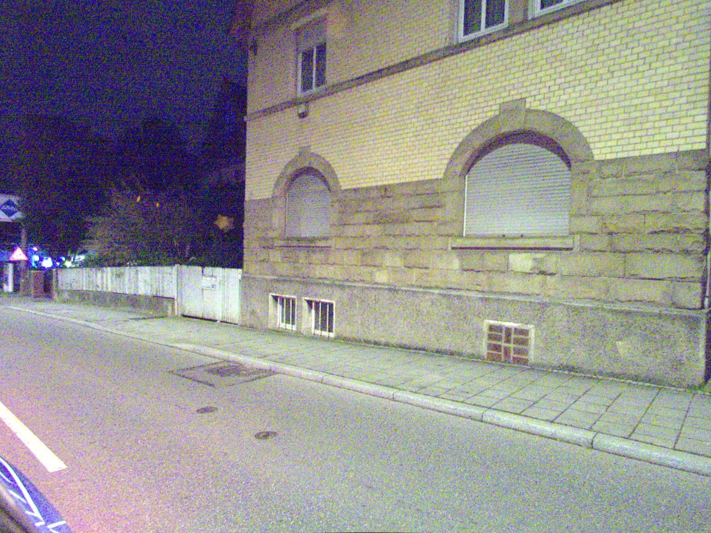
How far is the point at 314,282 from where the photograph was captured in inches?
362

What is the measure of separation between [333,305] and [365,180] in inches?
104

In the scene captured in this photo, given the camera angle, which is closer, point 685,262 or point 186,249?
point 685,262

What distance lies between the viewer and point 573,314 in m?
5.67

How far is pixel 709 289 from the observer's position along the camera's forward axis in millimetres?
4814

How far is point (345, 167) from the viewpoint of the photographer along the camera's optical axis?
870 cm

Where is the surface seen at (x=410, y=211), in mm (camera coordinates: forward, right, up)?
(7541, 940, 920)

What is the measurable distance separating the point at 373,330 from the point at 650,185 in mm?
4760

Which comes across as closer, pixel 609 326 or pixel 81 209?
pixel 609 326

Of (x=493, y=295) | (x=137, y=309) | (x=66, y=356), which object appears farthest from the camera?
(x=137, y=309)

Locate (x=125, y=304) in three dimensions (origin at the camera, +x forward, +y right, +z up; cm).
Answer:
(1602, -813, -131)

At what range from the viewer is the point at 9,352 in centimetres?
870

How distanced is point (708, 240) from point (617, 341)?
1.48 meters

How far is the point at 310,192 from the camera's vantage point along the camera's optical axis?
31.8 ft

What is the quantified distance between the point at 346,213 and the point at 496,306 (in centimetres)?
352

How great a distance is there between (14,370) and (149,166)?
36238 millimetres

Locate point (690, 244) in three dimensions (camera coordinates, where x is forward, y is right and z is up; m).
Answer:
(4.88, 3.80, 0.24)

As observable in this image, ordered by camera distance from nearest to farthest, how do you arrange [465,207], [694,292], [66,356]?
[694,292] < [465,207] < [66,356]

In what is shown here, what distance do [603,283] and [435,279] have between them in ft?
8.25

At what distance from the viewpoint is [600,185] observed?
5.51 m

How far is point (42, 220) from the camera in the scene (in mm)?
28346

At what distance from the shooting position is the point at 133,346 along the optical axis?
9004 mm

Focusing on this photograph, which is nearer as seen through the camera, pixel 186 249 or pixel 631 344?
pixel 631 344
